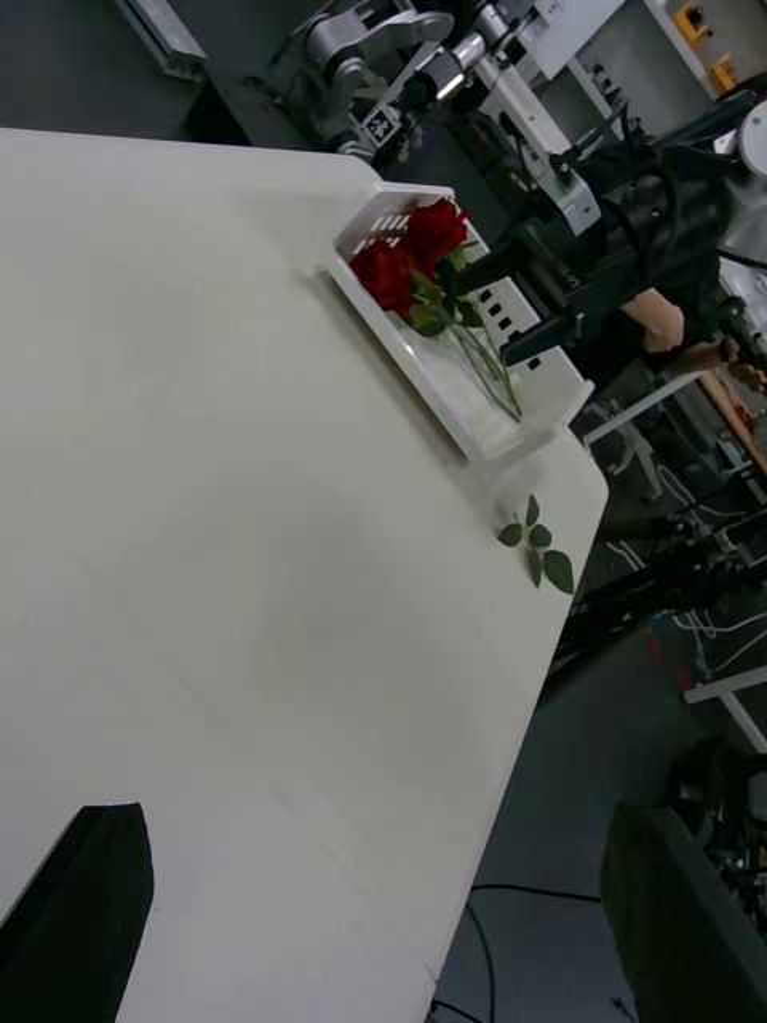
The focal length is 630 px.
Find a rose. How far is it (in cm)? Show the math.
Pixel: (384, 272)
Endpoints: (368, 247), (413, 303)
Size in pixels = sqrt((413 - 368)^2 + (303 - 247)^2) = 72 px
True size ≈ 8.7 cm
Depth = focal length * true size / size in pixels = 630 * 8.7 / 72 = 76.1 cm
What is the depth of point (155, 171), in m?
0.649
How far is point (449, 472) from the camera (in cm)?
76.5
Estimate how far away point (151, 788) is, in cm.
36.2
